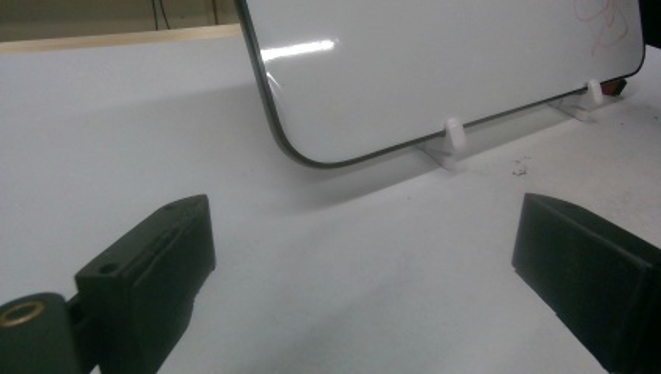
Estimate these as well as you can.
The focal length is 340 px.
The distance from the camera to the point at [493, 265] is 19 cm.
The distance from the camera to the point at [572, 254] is 8 cm.
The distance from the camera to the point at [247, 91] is 30 cm.
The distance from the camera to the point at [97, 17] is 108 cm.
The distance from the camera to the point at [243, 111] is 28 cm.
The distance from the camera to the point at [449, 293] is 18 cm.
